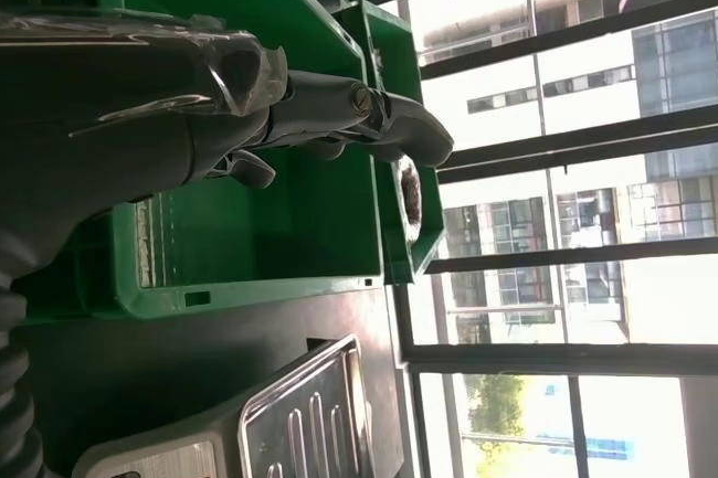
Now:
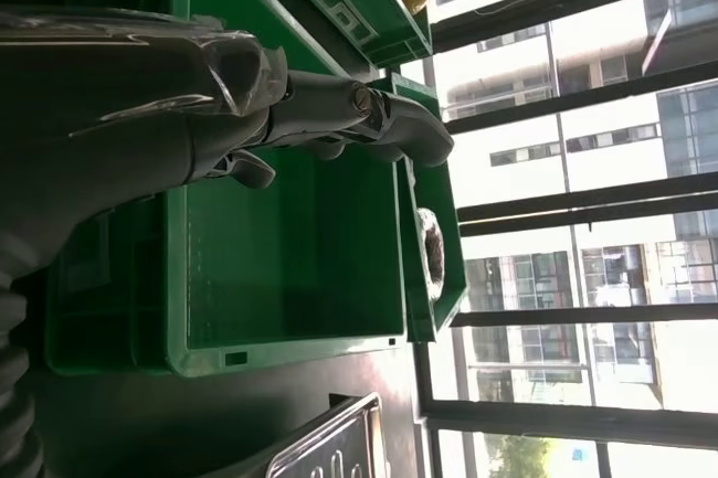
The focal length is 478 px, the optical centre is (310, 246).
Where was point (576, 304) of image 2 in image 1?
[550, 247]
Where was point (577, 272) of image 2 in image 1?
[551, 216]
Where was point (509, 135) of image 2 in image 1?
[486, 79]
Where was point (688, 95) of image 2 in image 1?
[663, 35]
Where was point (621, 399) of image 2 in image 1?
[591, 336]
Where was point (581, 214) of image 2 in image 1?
[557, 157]
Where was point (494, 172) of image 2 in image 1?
[471, 119]
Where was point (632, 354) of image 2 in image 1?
[602, 294]
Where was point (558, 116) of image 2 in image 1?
[535, 58]
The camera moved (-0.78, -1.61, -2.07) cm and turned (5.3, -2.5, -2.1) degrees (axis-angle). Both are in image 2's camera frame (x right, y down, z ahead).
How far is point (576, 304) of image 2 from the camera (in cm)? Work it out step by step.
Match in image 1: (550, 247)
Lens distortion: small
With the camera's turn undone = (550, 247) rotated by (-5.3, 2.5, 2.1) degrees = (577, 301)
Parallax in y = 301 − 304 = -3 px, too small to triangulate
Depth by eye ≈ 214.6 cm
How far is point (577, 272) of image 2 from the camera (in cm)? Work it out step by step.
Match in image 1: (551, 216)
Lens distortion: small
With the camera's turn undone = (551, 216) rotated by (-5.3, 2.5, 2.1) degrees = (578, 270)
Parallax in y = 270 − 272 = -2 px, too small to triangulate
Depth by eye ≈ 216.2 cm
